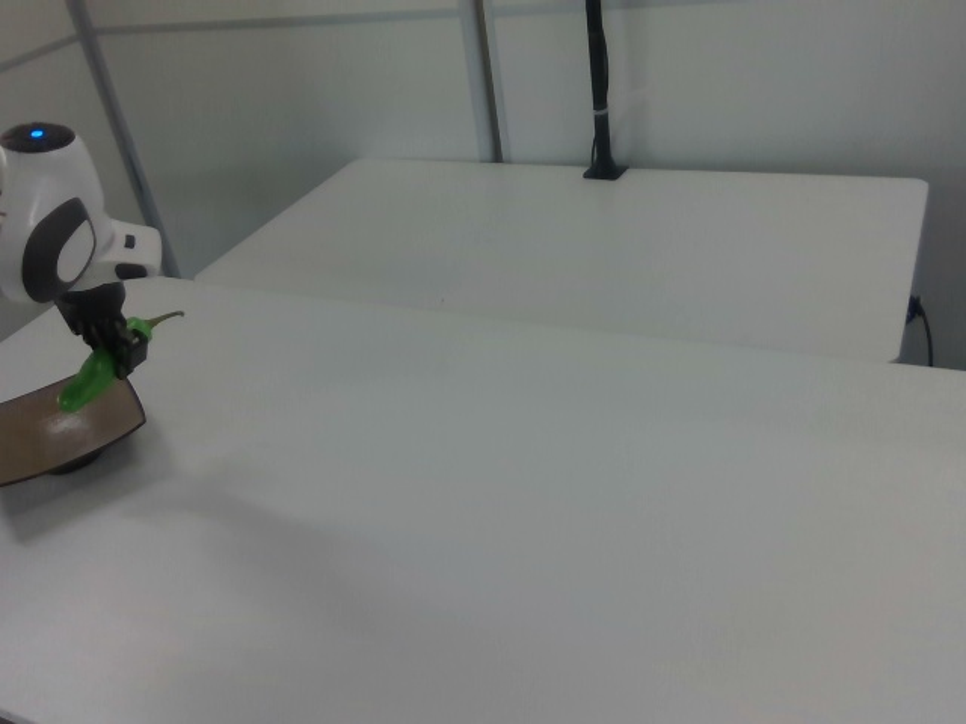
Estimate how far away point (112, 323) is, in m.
1.075
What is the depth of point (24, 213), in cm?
87.2
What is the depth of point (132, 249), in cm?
102.0
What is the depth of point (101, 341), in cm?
110.2
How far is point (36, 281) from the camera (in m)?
0.877
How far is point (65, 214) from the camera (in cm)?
89.8
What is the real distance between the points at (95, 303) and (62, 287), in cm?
14.0
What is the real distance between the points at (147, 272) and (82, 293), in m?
0.077
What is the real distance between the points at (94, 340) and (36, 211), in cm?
30.0
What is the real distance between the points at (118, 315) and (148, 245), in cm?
10.3
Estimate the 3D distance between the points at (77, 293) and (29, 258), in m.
0.168
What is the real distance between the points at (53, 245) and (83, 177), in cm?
9.2
